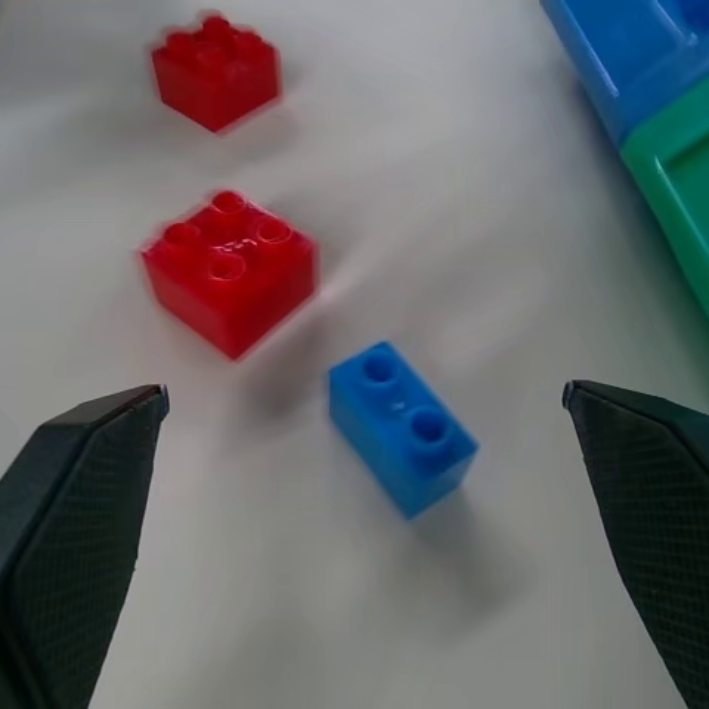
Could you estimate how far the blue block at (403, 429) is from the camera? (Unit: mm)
around 117 millimetres
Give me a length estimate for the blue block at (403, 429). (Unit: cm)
around 3.6 centimetres
